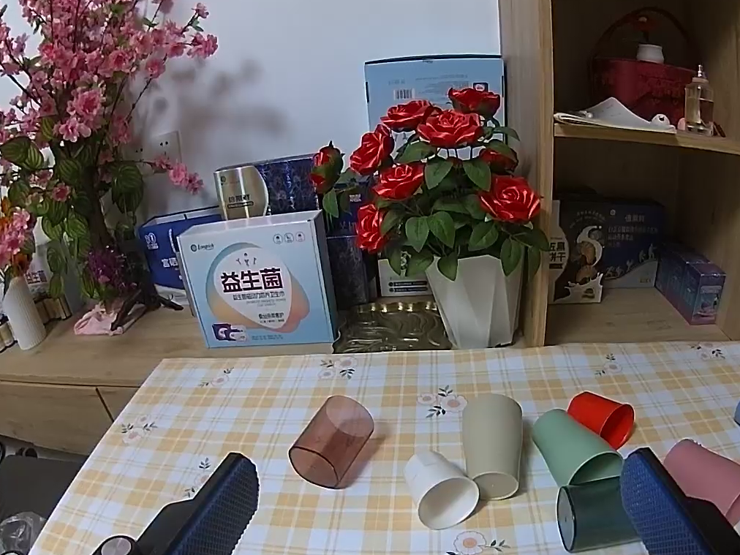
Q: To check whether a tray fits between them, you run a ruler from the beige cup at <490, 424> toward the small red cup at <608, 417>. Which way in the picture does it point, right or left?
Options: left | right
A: right
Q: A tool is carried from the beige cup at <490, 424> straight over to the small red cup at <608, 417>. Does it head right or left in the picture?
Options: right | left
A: right
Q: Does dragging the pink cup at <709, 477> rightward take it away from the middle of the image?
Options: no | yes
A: yes
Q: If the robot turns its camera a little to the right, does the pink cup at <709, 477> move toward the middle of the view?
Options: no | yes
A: yes
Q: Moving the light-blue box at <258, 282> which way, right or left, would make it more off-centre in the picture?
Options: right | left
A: left
